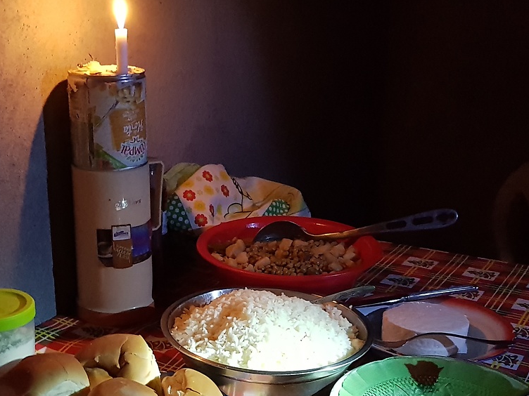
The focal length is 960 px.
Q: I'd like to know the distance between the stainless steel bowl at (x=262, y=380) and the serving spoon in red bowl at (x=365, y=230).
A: 0.46 metres.
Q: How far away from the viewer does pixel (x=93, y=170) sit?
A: 1.25 metres.
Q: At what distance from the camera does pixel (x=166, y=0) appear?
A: 1.51 metres.
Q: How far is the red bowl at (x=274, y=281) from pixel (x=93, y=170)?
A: 0.29 metres.
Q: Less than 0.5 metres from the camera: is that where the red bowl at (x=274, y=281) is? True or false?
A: False.
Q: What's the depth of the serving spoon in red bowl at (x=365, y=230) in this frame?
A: 1.45 metres.
